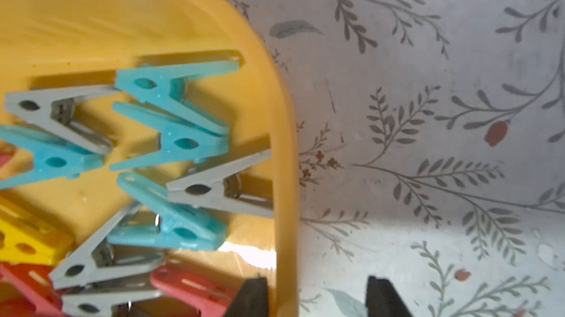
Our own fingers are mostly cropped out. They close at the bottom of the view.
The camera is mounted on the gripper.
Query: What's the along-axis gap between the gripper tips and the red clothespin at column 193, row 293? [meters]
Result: 0.035 meters.
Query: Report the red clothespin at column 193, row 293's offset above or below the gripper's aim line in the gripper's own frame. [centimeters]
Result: It's 4.6 centimeters down in the gripper's frame.
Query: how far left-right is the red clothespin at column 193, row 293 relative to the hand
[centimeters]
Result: I'd say 5.7 centimeters to the left.
